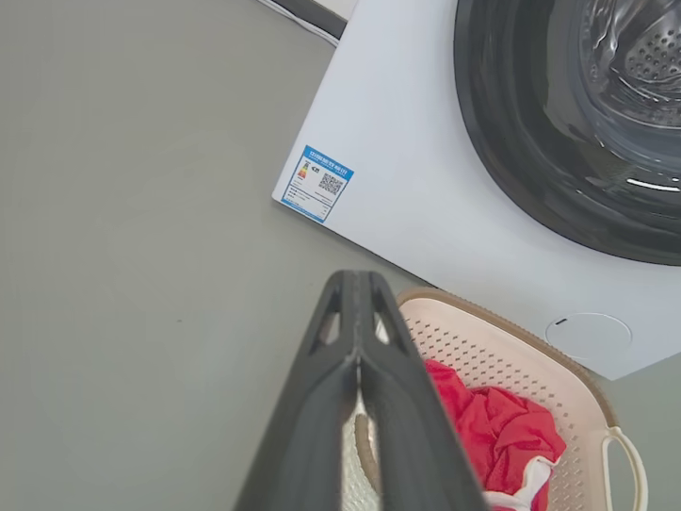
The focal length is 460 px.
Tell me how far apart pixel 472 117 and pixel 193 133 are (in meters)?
0.456

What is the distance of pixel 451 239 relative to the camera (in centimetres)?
64.2

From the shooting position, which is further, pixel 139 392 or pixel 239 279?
pixel 239 279

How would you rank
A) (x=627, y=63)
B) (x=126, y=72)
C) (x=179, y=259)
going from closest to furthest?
(x=627, y=63)
(x=179, y=259)
(x=126, y=72)

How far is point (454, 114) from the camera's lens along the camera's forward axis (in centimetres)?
51.4

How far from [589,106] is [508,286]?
11.09 inches

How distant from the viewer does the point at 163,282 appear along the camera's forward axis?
57.6cm

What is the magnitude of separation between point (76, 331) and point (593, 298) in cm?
64.2

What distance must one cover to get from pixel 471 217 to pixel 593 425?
0.941 ft

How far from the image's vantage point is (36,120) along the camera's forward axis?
2.090 feet

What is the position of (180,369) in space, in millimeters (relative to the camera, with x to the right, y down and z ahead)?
(-174, 124, 523)

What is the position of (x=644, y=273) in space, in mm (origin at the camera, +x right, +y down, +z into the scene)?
(391, 24, 574)

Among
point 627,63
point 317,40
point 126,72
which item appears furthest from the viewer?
point 317,40

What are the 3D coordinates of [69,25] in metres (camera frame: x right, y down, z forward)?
(-0.441, -0.374, 0.768)

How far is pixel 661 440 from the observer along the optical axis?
0.823 m

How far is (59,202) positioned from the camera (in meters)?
0.584

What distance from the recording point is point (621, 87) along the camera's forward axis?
0.469 m

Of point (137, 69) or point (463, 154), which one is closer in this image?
point (463, 154)

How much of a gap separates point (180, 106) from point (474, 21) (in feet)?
1.702

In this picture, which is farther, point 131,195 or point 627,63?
point 131,195

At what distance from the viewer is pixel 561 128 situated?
47.7 centimetres

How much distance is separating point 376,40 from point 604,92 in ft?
0.810

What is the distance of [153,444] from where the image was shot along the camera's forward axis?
468 millimetres
